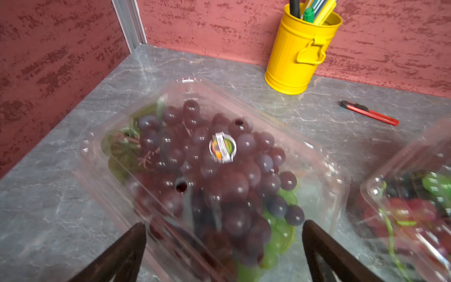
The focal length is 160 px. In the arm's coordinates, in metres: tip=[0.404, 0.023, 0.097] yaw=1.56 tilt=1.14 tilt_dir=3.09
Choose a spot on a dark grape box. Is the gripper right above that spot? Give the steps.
Dark grape box: pixel (404, 202)
Spot straight below the gripper: (216, 248)
Offset right in the image ≈ 0.173 m
Offset up in the image ≈ 0.029 m
Image right, in the arm's axes = (cos(yaw), sin(yaw)) = (cos(1.56), sin(1.56)) = (0.011, 1.000)
Image up, in the arm's axes = (-sin(yaw), cos(yaw)) = (-1.000, 0.011)
Move = offset right × image right + offset up × image up = 0.173 × (0.011, 1.000) + 0.029 × (-1.000, 0.011) = (-0.027, 0.173) m
Target = tip + move = (0.404, 0.023) + (-0.027, 0.173) = (0.377, 0.196) m
Length of the move = √((-0.027)² + 0.173²) = 0.175 m
Lined up (within 0.02 m)? 0.175 ≥ 0.02, so no
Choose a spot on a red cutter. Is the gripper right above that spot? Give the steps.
Red cutter: pixel (357, 108)
Spot straight below the gripper: (216, 248)
Offset right in the image ≈ 0.258 m
Offset up in the image ≈ 0.208 m
Image right, in the arm's axes = (cos(yaw), sin(yaw)) = (cos(1.56), sin(1.56)) = (0.011, 1.000)
Image up, in the arm's axes = (-sin(yaw), cos(yaw)) = (-1.000, 0.011)
Move = offset right × image right + offset up × image up = 0.258 × (0.011, 1.000) + 0.208 × (-1.000, 0.011) = (-0.205, 0.260) m
Target = tip + move = (0.404, 0.023) + (-0.205, 0.260) = (0.199, 0.283) m
Length of the move = √((-0.205)² + 0.260²) = 0.331 m
Lined up (within 0.02 m)? 0.331 ≥ 0.02, so no
